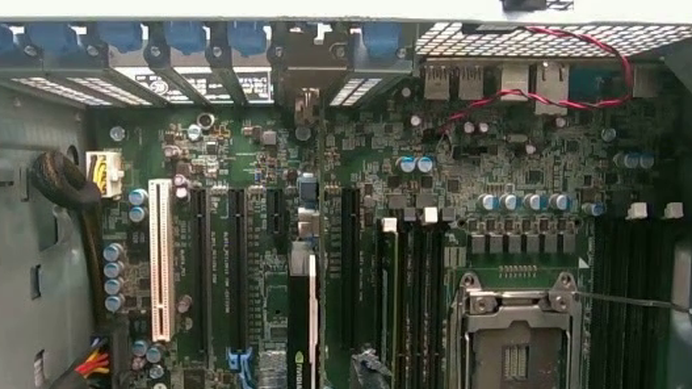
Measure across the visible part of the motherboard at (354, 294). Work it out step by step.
Real span ≈ 27.1 cm
Endpoints: (128, 322), (608, 264)
Apparent span = √((608 - 128)² + (322 - 264)²) = 483 px
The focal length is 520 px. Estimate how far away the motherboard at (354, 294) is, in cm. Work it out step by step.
Distance = focal length × real span / apparent span = 520 × 27.1 / 483 = 29.2 cm
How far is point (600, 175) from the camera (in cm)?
28.8
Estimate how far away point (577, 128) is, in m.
0.286
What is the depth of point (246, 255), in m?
0.284
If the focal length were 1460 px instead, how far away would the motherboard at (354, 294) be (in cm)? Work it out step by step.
Distance = focal length × real span / apparent span = 1460 × 27.1 / 483 = 81.9 cm
